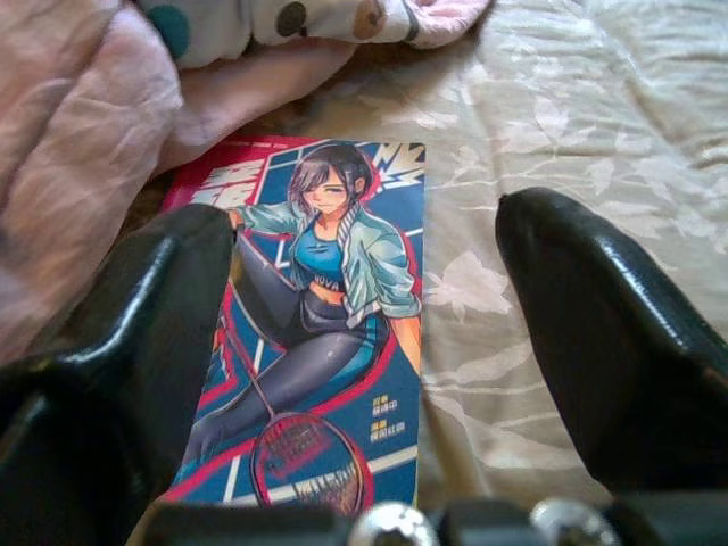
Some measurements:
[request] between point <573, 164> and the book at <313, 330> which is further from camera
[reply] point <573, 164>
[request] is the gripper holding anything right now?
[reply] no, its fingers are open with nothing gripped between them.
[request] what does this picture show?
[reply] a comic-style book with a dark-haired character and a racket on its cover lies on a pale leaf-patterned fabric next to some bunched-up pink bedding, with two black gripper fingers in front.
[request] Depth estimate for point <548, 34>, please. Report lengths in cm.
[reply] 40
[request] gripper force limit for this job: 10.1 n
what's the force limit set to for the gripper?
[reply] 10.1 n
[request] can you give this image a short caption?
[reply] open black gripper over an illustrated book on a bed-like surface.
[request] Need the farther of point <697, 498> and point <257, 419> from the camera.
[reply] point <257, 419>
